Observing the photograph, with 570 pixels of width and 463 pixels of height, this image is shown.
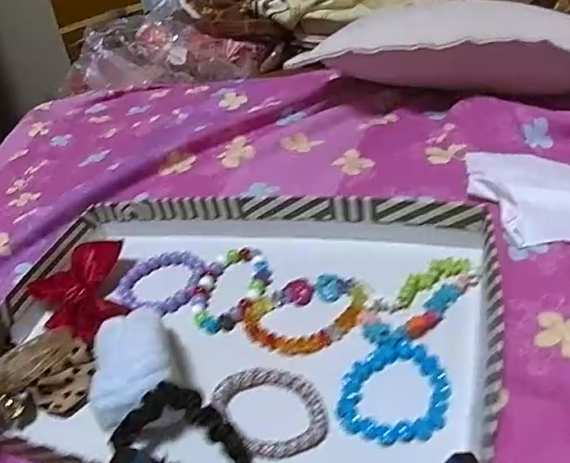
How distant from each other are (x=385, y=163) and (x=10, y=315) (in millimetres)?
358

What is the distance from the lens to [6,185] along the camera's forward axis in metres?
0.663

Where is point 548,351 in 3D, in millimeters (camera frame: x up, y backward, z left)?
(-64, -255, -152)

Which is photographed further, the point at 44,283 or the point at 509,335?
the point at 44,283

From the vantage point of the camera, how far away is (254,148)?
522 millimetres

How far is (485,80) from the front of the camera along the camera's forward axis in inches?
20.91

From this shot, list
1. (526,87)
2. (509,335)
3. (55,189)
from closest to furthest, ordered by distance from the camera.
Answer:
(509,335) < (526,87) < (55,189)

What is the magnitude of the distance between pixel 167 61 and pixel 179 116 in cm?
36.6

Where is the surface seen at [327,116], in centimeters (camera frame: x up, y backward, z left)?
(13.4, -56.8, -4.8)

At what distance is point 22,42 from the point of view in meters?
1.529

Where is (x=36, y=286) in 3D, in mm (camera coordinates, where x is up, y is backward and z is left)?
(-36, -352, 191)

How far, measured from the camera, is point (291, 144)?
0.530m

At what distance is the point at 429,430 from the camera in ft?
0.732

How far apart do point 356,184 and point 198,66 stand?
632mm

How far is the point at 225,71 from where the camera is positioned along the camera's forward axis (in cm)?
90.5

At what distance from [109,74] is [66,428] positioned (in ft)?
2.714

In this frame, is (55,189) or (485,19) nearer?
(485,19)

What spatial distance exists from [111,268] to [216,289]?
3.45 inches

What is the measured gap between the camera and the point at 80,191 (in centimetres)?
50.4

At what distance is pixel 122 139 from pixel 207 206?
355 millimetres

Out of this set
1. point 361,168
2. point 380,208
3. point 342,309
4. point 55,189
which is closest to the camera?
point 342,309

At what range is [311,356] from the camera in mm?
283

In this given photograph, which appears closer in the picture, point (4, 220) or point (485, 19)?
point (485, 19)
